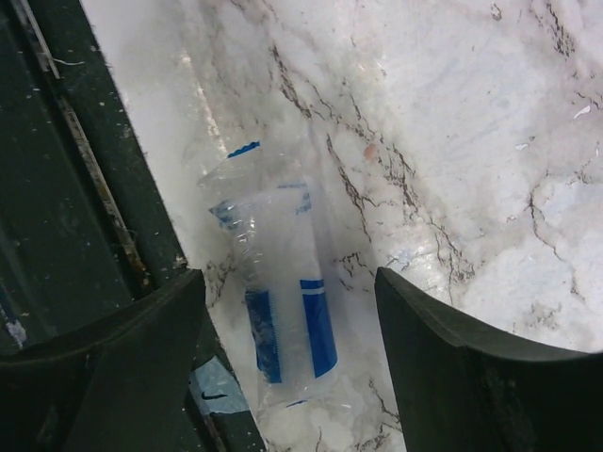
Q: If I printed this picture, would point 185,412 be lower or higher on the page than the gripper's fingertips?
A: lower
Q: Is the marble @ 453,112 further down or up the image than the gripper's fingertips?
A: up
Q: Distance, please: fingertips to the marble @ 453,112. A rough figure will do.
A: 9 cm
